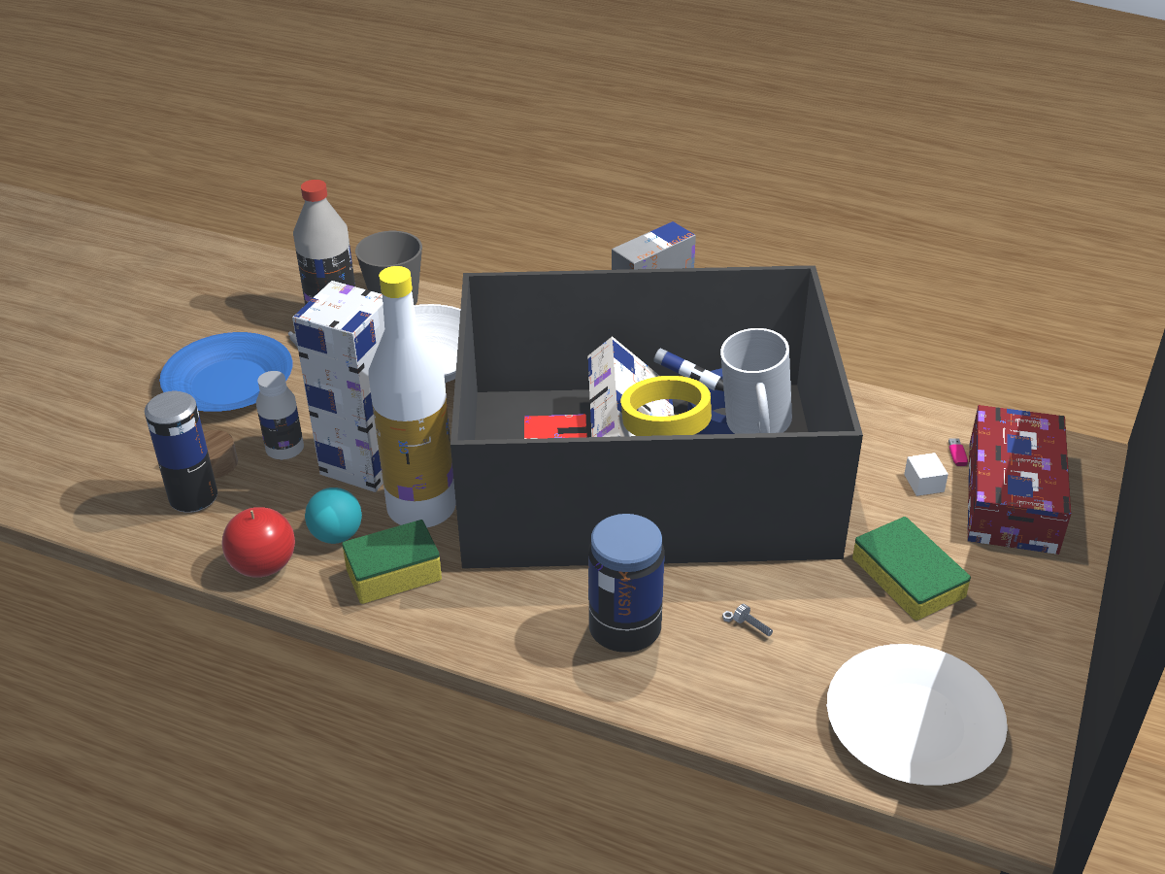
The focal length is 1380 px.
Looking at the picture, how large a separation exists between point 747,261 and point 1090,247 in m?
0.78

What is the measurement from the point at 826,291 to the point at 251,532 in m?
1.85

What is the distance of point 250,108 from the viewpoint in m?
3.66

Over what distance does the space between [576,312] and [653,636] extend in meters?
0.42

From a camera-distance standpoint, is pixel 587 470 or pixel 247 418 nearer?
pixel 587 470

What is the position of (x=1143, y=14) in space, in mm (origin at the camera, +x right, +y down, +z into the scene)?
(1648, -1243, 4054)

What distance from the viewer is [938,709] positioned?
129.1 cm

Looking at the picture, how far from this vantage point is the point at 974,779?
4.053 ft

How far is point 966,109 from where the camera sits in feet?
11.86

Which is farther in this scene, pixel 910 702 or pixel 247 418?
pixel 247 418

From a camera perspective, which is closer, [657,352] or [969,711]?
[969,711]

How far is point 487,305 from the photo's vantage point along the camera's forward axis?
5.196 ft

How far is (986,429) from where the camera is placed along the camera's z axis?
1514 mm

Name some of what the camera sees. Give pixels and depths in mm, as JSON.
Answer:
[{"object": "plug", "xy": [957, 453], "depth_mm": 1565}, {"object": "block", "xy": [925, 474], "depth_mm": 1506}]

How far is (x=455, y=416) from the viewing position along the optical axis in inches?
53.80

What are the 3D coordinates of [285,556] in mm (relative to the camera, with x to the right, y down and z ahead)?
(-304, 123, 1414)

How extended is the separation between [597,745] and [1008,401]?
1.14m

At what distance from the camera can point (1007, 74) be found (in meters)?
3.77
